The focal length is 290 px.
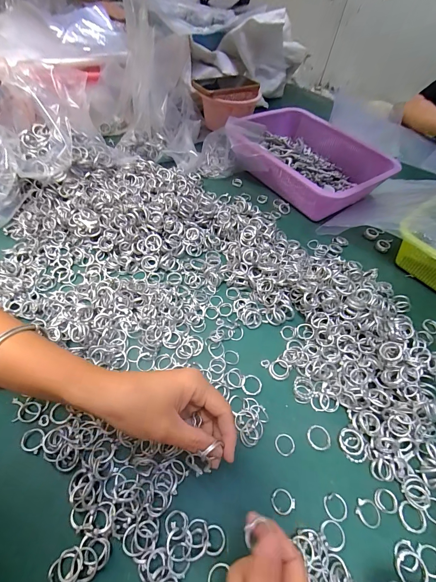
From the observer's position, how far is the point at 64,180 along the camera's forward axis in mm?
475

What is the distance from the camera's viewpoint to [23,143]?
1.544 ft

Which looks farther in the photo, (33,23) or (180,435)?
(33,23)

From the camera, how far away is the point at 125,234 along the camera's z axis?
0.433 meters

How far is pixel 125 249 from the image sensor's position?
0.440 metres

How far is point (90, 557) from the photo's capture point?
0.230 metres

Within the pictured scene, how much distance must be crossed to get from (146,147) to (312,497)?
64.1 cm

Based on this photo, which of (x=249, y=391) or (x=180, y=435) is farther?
(x=249, y=391)

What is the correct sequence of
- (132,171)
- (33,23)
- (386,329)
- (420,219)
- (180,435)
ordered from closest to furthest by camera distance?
(180,435) < (386,329) < (420,219) < (132,171) < (33,23)

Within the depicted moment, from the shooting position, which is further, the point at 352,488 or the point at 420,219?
the point at 420,219

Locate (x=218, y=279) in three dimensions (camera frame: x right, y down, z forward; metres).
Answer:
(0.000, -0.017, 0.415)

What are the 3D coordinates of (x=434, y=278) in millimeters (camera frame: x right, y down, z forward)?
(325, -18, 429)

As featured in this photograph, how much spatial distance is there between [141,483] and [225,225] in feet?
1.196

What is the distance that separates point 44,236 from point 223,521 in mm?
443

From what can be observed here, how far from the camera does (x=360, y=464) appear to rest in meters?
0.290

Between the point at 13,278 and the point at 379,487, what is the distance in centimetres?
48.1

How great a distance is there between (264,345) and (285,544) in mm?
202

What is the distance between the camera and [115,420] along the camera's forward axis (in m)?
0.213

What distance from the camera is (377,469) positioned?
0.940ft

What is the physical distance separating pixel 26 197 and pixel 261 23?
25.50 inches

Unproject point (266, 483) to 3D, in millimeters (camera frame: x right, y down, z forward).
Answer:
(46, 184, 274)

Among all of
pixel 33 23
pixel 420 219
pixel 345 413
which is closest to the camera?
pixel 345 413

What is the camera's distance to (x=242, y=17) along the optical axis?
68.2cm
